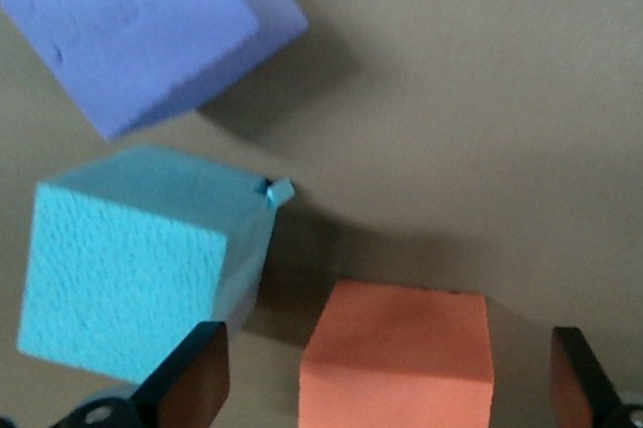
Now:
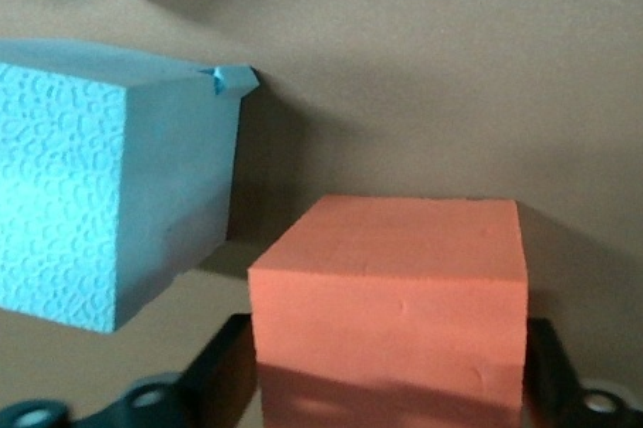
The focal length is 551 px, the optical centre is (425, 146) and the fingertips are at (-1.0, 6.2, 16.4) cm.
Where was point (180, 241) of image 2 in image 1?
[234, 319]
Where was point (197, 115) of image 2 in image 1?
[255, 229]
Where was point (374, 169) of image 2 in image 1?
[378, 259]
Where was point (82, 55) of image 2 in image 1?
[170, 179]
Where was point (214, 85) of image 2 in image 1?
[267, 204]
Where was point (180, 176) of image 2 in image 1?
[240, 273]
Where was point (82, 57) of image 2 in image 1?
[172, 182]
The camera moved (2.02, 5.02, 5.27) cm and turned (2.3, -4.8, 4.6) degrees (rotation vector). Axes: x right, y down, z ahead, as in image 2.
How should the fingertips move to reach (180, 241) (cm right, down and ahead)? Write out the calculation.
Match in image 1: (234, 319)
Lens distortion: small
Without the rotation = (234, 319) rotated by (-2.3, 4.8, -4.6) degrees = (297, 352)
Parallax in x = 297 - 180 = 117 px
Pixels from centre = 297 - 425 = -128 px
Depth = (focal length * move right - pixels from centre * move ahead) / parallax = (551 * 2.02 - (-128) * 5.27) / 117 = (1113.02 - (-674.56)) / 117 = 1787.58 / 117 = 15.3 cm
Right of the camera = (x - centre x) * depth / focal length = (180 - 425) * 15.3 / 551 = -6.8 cm
Down from the camera = (y - centre y) * depth / focal length = (241 - 146) * 15.3 / 551 = 2.6 cm
Offset = (right, down, depth) - fingertips = (-6.8, 2.6, 15.3) - (-1.0, 6.2, 16.4) = (-5.8, -3.6, -1.1) cm
Would the fingertips close on that exact spot? no
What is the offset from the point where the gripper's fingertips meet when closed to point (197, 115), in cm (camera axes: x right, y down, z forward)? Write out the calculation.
Match in image 1: (255, 229)
Lens distortion: small
Without the rotation = (255, 229) rotated by (-2.3, 4.8, -4.6) degrees = (311, 261)
Parallax in y = 261 - 115 = 146 px
Pixels from centre = 261 - 146 = 115 px
Depth = (focal length * move down - pixels from centre * move ahead) / parallax = (551 * 5.02 - 115 * 5.27) / 146 = (2766.02 - 606.05) / 146 = 2159.97 / 146 = 14.8 cm
Right of the camera = (x - centre x) * depth / focal length = (197 - 425) * 14.8 / 551 = -6.1 cm
Down from the camera = (y - centre y) * depth / focal length = (115 - 146) * 14.8 / 551 = -0.8 cm
Offset = (right, down, depth) - fingertips = (-6.1, -0.8, 14.8) - (-1.0, 6.2, 16.4) = (-5.1, -7.0, -1.6) cm
Would the fingertips close on that exact spot? no
